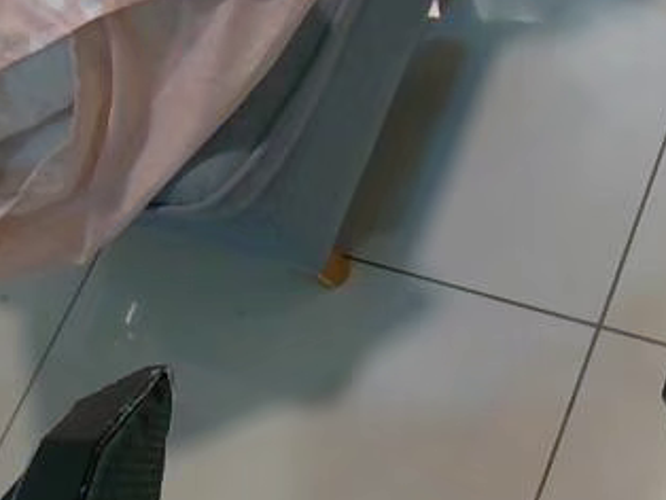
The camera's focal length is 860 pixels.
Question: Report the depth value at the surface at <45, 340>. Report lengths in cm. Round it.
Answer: Maybe 106 centimetres.

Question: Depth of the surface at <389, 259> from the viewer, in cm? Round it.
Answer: 93 centimetres from the camera.

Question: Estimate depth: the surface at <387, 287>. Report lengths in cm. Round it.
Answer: 92 centimetres or so.

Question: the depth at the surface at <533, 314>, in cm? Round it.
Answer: 85 centimetres or so.

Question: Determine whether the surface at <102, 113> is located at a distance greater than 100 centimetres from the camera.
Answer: No

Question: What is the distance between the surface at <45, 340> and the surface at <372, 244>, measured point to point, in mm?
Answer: It's about 433 millimetres.

